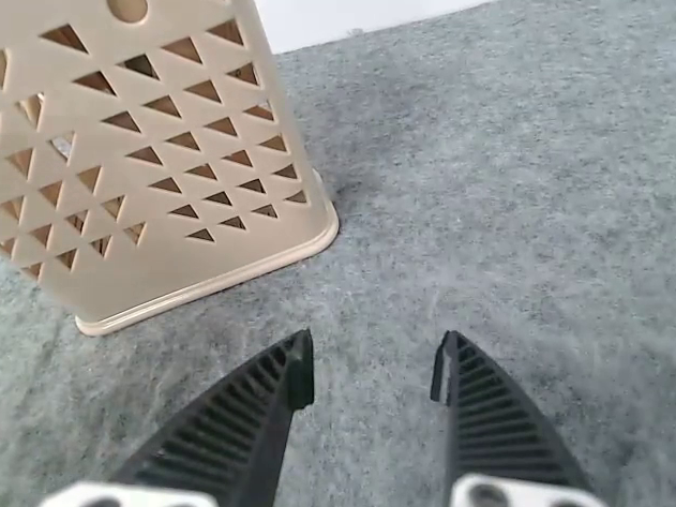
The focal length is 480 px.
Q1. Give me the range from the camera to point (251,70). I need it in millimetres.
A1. 193 millimetres

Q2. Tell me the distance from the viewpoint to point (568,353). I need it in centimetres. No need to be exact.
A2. 18 centimetres

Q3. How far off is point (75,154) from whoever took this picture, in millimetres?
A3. 193 millimetres

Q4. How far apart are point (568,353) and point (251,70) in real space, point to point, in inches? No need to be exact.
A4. 6 inches

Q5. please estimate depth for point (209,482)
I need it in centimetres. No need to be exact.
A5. 8 centimetres

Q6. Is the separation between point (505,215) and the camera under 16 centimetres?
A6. nope

